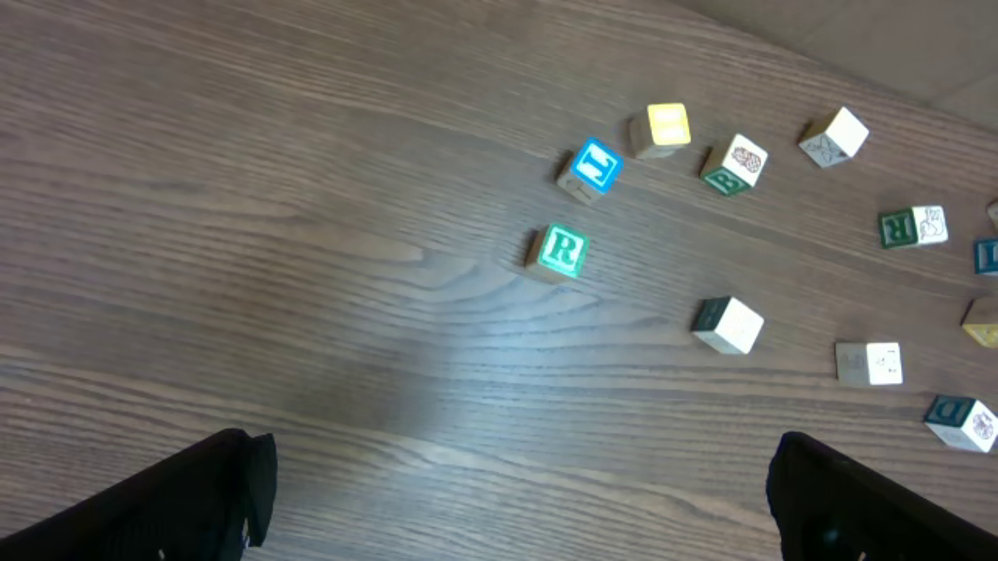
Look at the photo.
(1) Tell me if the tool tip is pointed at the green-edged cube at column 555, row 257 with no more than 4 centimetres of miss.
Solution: no
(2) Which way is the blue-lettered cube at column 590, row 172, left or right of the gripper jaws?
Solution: right
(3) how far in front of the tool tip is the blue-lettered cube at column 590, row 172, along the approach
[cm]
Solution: 27 centimetres
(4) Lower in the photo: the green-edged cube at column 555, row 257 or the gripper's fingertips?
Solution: the gripper's fingertips
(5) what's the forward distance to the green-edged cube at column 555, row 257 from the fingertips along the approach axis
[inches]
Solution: 9 inches
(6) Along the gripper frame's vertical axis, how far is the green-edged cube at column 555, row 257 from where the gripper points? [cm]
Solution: 6 centimetres down
